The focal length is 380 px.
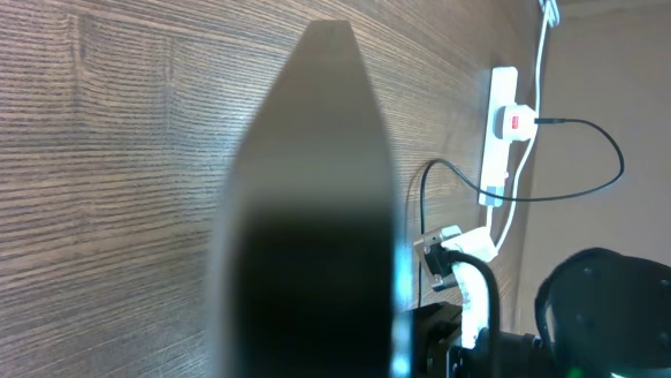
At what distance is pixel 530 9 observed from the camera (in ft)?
2.210

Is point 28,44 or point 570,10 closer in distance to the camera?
point 28,44

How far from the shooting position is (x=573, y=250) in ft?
2.705

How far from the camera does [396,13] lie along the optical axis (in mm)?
316

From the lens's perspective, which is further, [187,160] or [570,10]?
[570,10]

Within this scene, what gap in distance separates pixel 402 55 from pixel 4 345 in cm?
32.0

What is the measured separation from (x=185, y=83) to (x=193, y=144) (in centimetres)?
2.9

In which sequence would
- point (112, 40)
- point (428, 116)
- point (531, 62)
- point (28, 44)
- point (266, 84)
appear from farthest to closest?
point (531, 62)
point (428, 116)
point (266, 84)
point (112, 40)
point (28, 44)

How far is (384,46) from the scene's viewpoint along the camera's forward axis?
1.007 feet

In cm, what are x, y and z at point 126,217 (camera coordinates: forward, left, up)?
(15.9, 9.1, -1.2)

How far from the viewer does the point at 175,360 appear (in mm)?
64

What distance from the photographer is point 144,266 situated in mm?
167

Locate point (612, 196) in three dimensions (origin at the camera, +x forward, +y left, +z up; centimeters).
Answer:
(77.3, -56.9, -1.6)

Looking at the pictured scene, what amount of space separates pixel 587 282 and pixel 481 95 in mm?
387

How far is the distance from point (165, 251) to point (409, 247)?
26.7 cm

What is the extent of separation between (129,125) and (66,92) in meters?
0.025

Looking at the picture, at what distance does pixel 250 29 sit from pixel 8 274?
15.3 cm

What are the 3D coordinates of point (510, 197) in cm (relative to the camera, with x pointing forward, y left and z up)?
(71.3, -33.1, -1.7)

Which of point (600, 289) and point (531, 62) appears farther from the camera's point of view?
point (531, 62)

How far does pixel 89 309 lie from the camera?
15.1 cm

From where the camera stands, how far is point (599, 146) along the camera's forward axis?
2.564 ft

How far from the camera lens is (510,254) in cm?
77.9

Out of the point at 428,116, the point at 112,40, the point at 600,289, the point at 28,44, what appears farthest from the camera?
the point at 428,116
